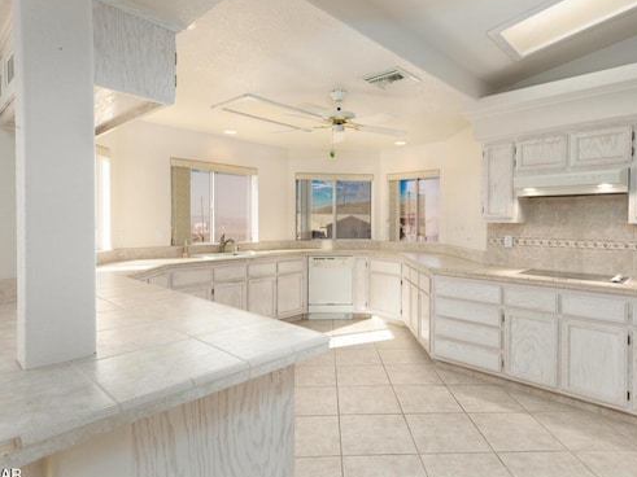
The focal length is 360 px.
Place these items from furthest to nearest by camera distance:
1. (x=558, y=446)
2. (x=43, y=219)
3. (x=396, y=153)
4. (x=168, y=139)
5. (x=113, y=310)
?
(x=396, y=153) > (x=168, y=139) > (x=558, y=446) > (x=113, y=310) > (x=43, y=219)

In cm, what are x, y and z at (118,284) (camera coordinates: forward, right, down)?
(236, -123, 28)

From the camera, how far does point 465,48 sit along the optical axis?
2.68 metres

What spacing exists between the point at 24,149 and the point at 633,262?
3.81 m

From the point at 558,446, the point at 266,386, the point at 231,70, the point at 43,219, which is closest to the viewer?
the point at 43,219

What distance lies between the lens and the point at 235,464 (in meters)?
1.21

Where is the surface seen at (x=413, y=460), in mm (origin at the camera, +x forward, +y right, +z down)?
(2135, 559, 1288)

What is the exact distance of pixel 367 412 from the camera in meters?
2.68

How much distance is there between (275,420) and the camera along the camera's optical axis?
1.30 meters

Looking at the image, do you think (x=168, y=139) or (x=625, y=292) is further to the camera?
(x=168, y=139)

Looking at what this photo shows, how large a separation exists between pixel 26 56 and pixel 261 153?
4.35 metres

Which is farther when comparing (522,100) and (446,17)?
(522,100)

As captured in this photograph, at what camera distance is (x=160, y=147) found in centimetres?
433

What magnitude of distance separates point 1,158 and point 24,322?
1.28 m

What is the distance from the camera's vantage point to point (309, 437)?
7.89ft

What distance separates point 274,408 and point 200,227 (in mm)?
3844

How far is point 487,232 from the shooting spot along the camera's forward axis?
3.66 metres

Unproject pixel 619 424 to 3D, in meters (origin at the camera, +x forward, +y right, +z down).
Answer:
(2.44, 2.10, 1.29)

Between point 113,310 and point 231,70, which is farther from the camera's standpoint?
point 231,70

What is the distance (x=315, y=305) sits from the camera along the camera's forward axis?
513 cm

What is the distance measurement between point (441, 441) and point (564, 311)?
4.42 feet

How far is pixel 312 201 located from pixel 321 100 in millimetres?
2539

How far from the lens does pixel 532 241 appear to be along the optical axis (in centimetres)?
334
